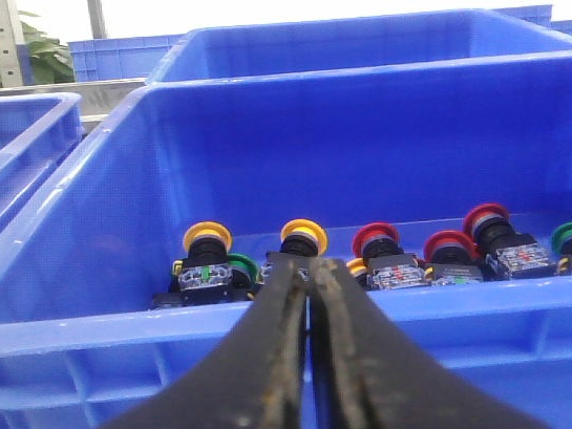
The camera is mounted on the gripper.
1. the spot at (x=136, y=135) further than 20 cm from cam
yes
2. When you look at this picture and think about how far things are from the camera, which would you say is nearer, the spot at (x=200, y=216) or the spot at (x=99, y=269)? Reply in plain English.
It's the spot at (x=99, y=269).
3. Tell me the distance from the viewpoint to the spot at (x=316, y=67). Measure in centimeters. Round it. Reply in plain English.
Maybe 76 cm.
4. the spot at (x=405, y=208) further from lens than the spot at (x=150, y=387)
yes
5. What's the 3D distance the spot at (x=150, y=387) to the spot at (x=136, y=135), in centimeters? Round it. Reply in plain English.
It's about 26 cm.
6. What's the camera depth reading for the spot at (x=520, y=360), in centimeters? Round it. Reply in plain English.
19 cm or so.
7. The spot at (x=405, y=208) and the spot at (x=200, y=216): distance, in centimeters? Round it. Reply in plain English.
About 20 cm.
